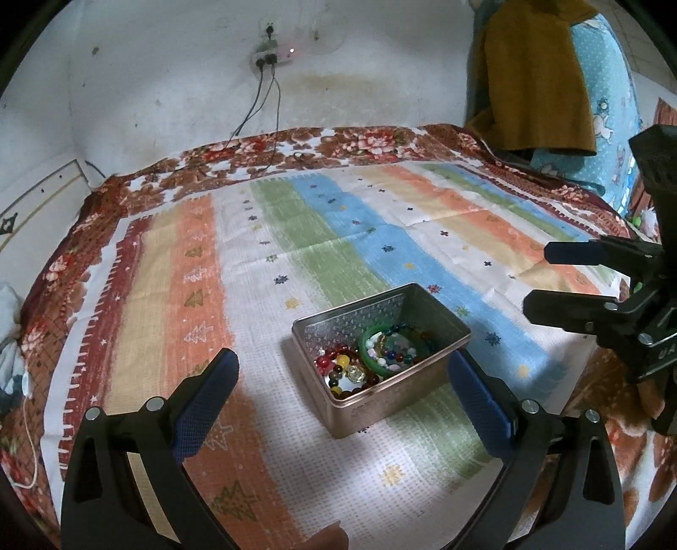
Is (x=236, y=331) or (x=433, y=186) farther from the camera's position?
(x=433, y=186)

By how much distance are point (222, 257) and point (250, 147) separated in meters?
0.759

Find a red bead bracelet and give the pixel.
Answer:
[334, 353]

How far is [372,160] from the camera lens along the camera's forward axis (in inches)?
36.66

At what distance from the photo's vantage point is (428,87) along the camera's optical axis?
110.3 cm

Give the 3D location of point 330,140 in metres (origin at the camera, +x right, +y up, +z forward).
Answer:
(-0.052, 0.585, 0.987)

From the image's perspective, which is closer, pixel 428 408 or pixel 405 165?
pixel 428 408

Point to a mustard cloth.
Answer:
(538, 72)

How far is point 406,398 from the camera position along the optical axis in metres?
0.212

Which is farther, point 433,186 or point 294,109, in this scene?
point 294,109

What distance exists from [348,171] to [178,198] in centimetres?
55.0

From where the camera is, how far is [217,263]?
1.322 ft

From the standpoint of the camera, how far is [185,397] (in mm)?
69

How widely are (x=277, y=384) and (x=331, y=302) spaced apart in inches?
5.36

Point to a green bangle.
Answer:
(367, 360)

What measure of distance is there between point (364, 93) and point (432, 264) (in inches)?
42.42

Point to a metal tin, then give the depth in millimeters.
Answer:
[436,334], 258 millimeters

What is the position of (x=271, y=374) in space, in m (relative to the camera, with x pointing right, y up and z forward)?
(-0.073, -0.099, 0.250)

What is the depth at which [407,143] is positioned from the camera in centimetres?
105.0

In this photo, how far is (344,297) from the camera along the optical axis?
1.156ft

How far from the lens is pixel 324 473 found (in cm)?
17.3
